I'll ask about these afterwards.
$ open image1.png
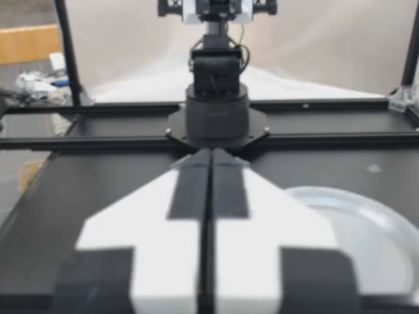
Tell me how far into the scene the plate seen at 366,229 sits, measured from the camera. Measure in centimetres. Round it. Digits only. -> 58
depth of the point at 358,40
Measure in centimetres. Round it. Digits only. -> 95
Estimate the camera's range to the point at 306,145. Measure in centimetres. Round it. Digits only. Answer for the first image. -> 79
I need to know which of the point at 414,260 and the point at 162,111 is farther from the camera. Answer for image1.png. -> point at 162,111
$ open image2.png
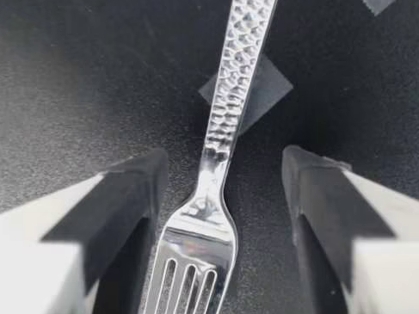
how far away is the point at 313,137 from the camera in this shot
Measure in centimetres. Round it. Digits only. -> 16
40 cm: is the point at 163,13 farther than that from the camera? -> no
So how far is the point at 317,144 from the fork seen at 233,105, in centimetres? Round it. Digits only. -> 3
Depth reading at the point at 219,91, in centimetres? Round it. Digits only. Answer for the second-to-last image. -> 72
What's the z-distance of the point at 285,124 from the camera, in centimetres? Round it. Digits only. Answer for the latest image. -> 16
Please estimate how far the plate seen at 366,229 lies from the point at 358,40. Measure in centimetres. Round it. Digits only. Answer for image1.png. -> 54
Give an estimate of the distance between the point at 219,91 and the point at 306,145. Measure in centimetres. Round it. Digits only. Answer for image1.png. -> 20
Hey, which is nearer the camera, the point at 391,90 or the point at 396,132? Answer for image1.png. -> point at 396,132
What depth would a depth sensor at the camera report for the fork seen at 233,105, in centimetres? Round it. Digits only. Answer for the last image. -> 17
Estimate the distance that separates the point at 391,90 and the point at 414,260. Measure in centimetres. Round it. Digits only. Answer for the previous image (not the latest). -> 54
